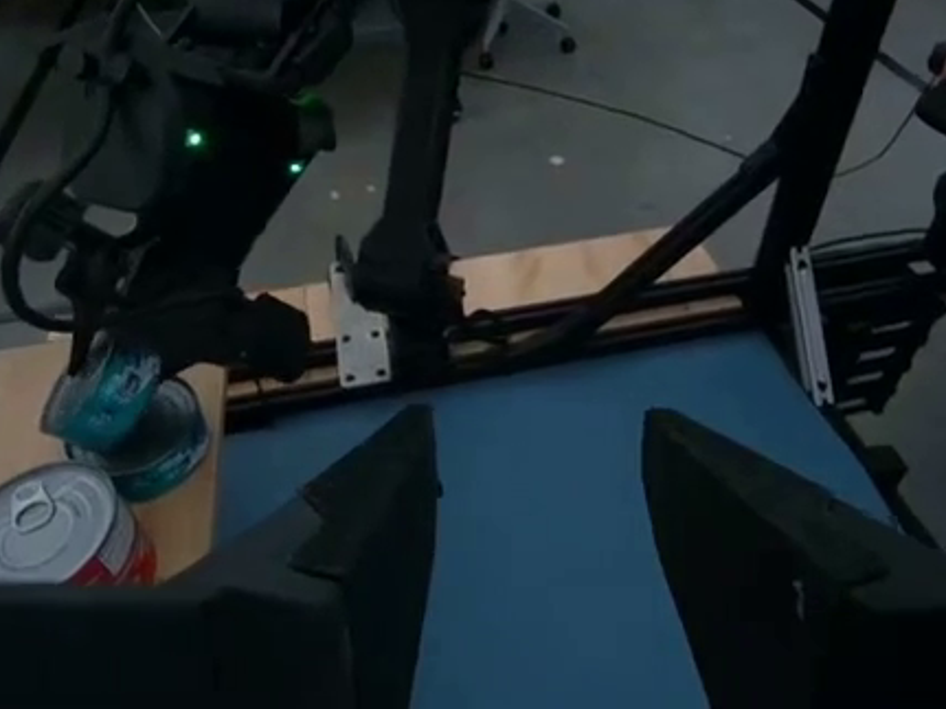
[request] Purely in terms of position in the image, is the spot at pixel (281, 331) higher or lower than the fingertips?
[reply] higher
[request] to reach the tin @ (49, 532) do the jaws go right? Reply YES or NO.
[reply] NO
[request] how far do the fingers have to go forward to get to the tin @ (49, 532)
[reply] 21.5 cm
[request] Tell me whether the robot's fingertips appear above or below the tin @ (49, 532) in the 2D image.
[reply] above
